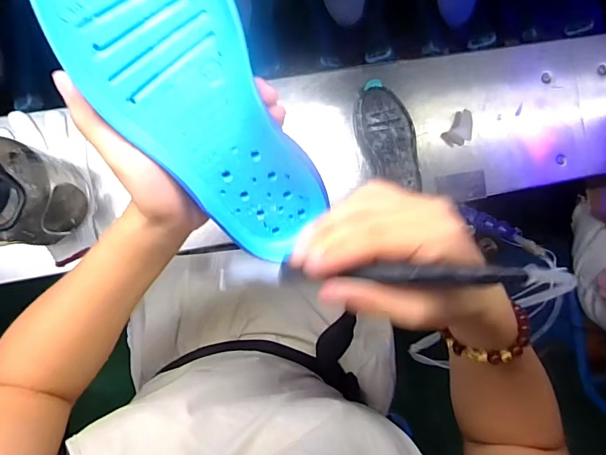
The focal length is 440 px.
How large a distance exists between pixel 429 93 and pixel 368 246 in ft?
1.816

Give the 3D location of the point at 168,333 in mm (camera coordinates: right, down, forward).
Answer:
(-143, 113, 467)

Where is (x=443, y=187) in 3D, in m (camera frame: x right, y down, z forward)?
(0.228, -0.065, 0.712)

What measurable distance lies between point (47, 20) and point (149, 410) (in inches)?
8.68

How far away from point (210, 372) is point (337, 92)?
1.595 feet

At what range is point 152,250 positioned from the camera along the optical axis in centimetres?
28.9

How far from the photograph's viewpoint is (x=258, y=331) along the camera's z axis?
449 mm

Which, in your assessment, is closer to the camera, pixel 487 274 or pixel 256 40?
pixel 487 274

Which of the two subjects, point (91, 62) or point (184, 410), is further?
point (184, 410)

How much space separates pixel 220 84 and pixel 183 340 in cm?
29.4

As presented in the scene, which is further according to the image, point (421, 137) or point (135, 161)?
point (421, 137)

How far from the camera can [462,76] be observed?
708 mm

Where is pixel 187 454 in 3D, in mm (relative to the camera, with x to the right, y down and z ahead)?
(-64, 125, 242)

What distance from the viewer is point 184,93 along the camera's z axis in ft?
0.821

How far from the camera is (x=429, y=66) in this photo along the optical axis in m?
0.695

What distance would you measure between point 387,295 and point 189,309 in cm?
28.9

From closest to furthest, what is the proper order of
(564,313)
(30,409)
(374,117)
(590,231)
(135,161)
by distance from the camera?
(135,161), (30,409), (374,117), (590,231), (564,313)

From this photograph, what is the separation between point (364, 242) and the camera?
0.740 feet

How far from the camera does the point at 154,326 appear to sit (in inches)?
18.95

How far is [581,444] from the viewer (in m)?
1.520

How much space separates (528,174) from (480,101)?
0.489ft

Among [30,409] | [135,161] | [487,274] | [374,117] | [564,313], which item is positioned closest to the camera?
[487,274]

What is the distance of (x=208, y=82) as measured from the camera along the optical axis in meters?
0.251
